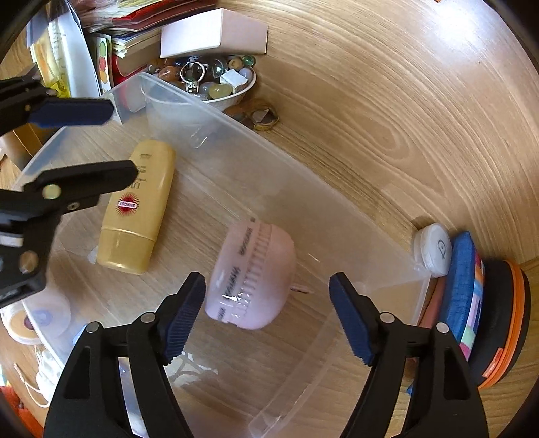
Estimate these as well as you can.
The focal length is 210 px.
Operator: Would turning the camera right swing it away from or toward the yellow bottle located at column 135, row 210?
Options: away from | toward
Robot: away from
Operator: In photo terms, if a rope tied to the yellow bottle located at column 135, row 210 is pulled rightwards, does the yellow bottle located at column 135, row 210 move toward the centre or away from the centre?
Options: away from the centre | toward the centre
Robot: toward the centre
